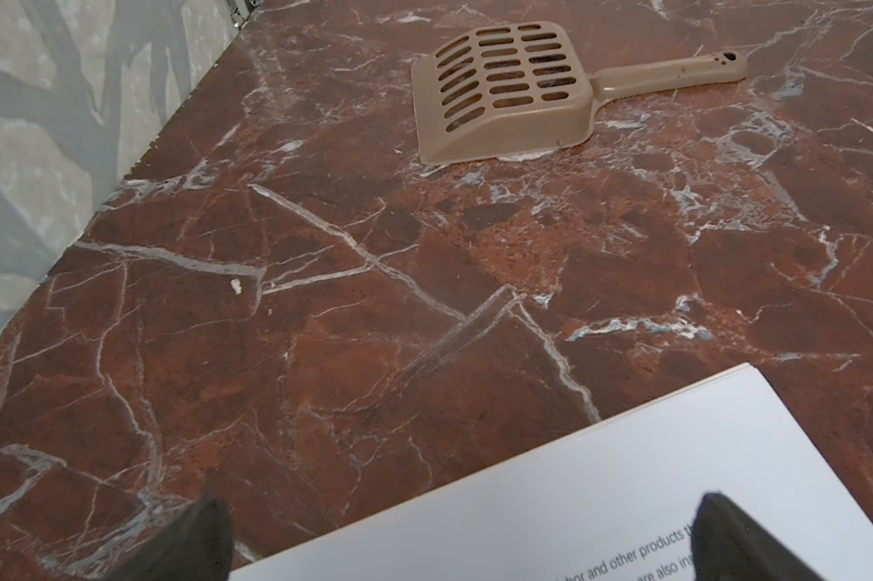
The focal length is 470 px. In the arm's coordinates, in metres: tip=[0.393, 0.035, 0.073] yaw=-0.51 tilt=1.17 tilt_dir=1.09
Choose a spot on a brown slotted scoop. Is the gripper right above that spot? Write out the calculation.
Brown slotted scoop: pixel (508, 95)
Where the gripper would land: (470, 572)
Error right in the picture ≈ 0.024 m
Error up in the picture ≈ 0.195 m
Picture right, in the arm's axes = (cos(yaw), sin(yaw)) = (cos(-0.51), sin(-0.51)) = (0.873, -0.488)
Picture up, in the arm's axes = (-sin(yaw), cos(yaw)) = (0.488, 0.873)
Move = error right × picture right + error up × picture up = 0.024 × (0.873, -0.488) + 0.195 × (0.488, 0.873) = (0.116, 0.159) m
New position = tip + move = (0.393, 0.035) + (0.116, 0.159) = (0.509, 0.194) m
Length of the move = √(0.116² + 0.159²) = 0.197 m
Lined up (within 0.02 m)? 0.197 ≥ 0.02, so no
